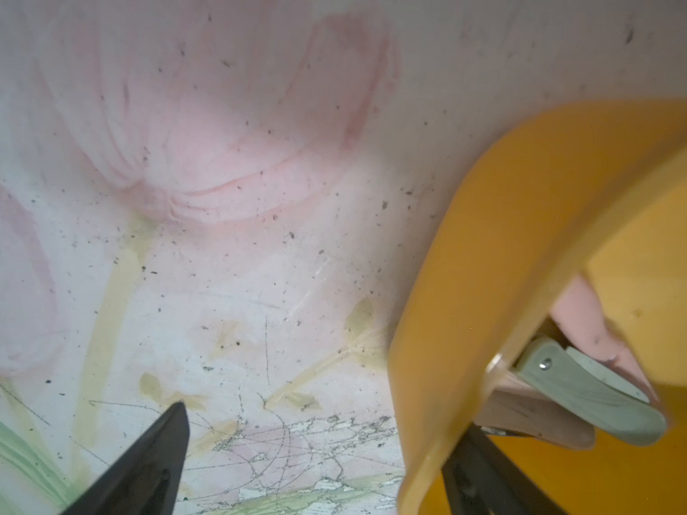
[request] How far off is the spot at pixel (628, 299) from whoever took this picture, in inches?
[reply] approximately 5.9 in
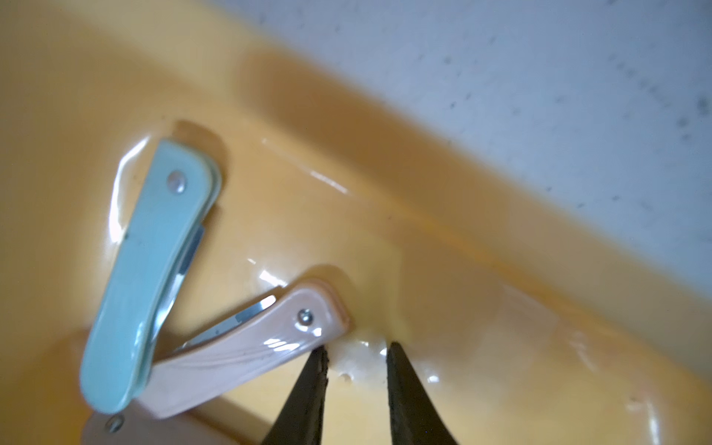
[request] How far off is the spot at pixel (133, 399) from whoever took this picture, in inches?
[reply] approximately 3.9 in
